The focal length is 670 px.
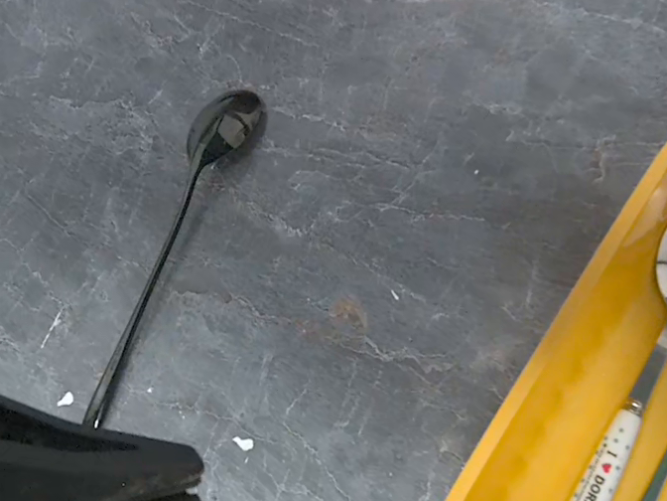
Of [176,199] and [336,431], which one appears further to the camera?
[176,199]

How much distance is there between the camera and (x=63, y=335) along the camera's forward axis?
39.3cm

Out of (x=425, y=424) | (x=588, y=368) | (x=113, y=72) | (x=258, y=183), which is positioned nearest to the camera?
(x=588, y=368)

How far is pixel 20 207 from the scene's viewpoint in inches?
17.18

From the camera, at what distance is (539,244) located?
1.061 ft

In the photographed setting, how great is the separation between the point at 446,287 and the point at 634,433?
0.104 meters

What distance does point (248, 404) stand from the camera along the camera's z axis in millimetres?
343

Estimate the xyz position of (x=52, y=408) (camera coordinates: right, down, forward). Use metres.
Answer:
(-0.165, 0.087, 0.379)

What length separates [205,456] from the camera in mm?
340

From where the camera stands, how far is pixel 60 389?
0.381m

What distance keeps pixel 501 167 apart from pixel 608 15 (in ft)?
0.297

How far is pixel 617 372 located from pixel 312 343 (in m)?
0.145

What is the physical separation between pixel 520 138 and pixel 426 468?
6.31 inches

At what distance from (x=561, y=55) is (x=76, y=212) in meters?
0.295

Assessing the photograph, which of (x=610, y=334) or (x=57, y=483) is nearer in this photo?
(x=57, y=483)

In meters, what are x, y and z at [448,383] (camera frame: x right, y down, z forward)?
(0.054, 0.060, 0.315)

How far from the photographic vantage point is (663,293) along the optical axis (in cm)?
28.9

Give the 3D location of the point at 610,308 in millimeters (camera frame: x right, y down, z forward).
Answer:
(118, 24, 286)

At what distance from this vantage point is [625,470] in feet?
0.892

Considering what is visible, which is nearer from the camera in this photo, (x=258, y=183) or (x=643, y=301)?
(x=643, y=301)

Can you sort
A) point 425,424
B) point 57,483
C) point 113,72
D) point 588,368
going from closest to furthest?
point 57,483
point 588,368
point 425,424
point 113,72

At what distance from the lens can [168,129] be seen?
0.419 meters

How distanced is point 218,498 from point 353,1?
273 millimetres
